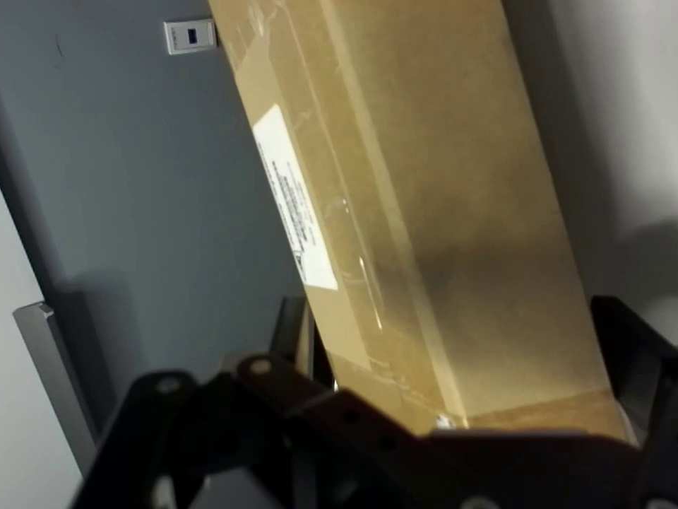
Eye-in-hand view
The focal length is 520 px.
- estimated depth of the surface at (530, 203): 13.4 cm.
- distance camera to the surface at (649, 209): 14.8 cm.
- sensor-to-surface at (121, 253) distance: 135.6 cm.
- sensor-to-surface at (176, 156) distance: 131.3 cm.
- depth order the surface at (209, 29) vs the surface at (437, 78) - farther: The surface at (209, 29).
- measured depth of the surface at (609, 490): 8.1 cm.
